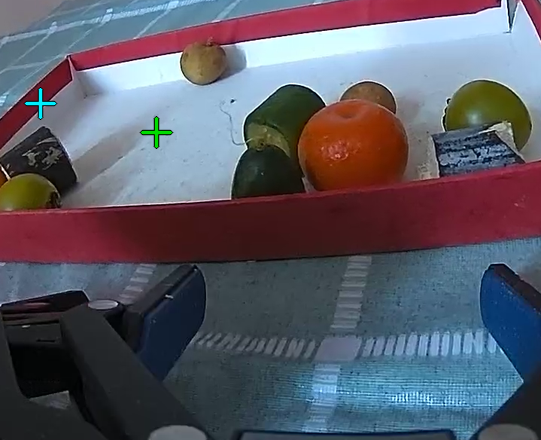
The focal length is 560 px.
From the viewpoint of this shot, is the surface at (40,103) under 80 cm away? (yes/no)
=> Yes
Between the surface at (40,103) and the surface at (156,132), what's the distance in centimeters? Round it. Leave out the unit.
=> 10
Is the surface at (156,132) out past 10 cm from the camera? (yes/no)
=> Yes
